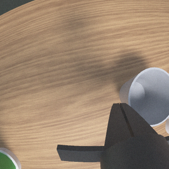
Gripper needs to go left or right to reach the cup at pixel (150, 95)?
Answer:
right
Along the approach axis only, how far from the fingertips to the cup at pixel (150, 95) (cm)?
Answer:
6.7
